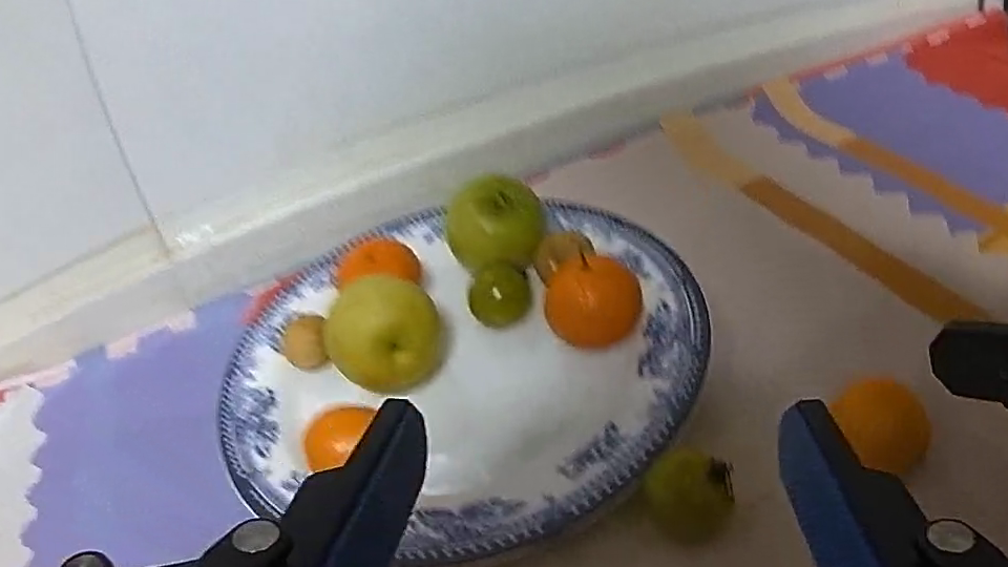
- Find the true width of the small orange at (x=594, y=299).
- ~3.9 centimeters
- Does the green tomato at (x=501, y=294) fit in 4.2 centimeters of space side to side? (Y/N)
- Y
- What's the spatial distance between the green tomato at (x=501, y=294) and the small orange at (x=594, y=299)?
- ~4.7 centimeters
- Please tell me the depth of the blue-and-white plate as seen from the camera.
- ~23.8 centimeters
